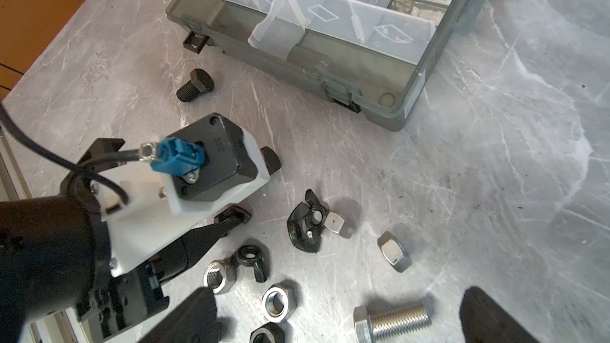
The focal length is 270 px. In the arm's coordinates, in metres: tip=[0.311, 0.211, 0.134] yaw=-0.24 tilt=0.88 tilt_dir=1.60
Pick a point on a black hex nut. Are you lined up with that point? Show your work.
Black hex nut: at (266, 338)
Going straight down, the gripper lands at: (382, 277)
Offset right in the image ~ -0.094 m
Offset up in the image ~ -0.042 m
Image right, in the arm's axes = (cos(yaw), sin(yaw)) = (cos(-0.24), sin(-0.24)) = (0.971, -0.238)
Image up, in the arm's axes = (-sin(yaw), cos(yaw)) = (0.238, 0.971)
Move = offset right * image right + offset up * image up = -0.094 * (0.971, -0.238) + (-0.042) * (0.238, 0.971) = (-0.101, -0.018) m
Goal = tip + move = (0.311, 0.211) + (-0.101, -0.018) = (0.210, 0.193) m
Length of the move = sqrt((-0.101)**2 + (-0.018)**2) = 0.103 m
Lined up (within 0.02 m)? 0.103 >= 0.02, so no
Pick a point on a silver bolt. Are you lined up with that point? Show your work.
Silver bolt: at (397, 321)
Going straight down, the gripper lands at: (382, 277)
Offset right in the image ~ 0.010 m
Offset up in the image ~ -0.024 m
Image right, in the arm's axes = (cos(yaw), sin(yaw)) = (cos(-0.24), sin(-0.24)) = (0.971, -0.238)
Image up, in the arm's axes = (-sin(yaw), cos(yaw)) = (0.238, 0.971)
Move = offset right * image right + offset up * image up = 0.010 * (0.971, -0.238) + (-0.024) * (0.238, 0.971) = (0.004, -0.026) m
Goal = tip + move = (0.311, 0.211) + (0.004, -0.026) = (0.315, 0.185) m
Length of the move = sqrt(0.004**2 + (-0.026)**2) = 0.026 m
Lined up (within 0.02 m)? 0.026 >= 0.02, so no
